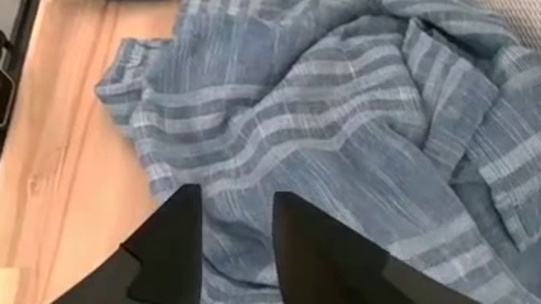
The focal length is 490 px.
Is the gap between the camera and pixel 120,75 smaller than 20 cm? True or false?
false
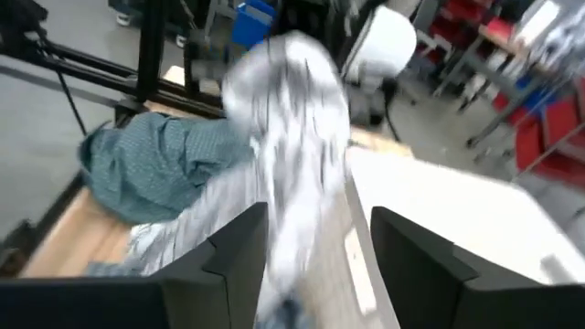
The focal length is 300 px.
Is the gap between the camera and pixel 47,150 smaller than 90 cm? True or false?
false
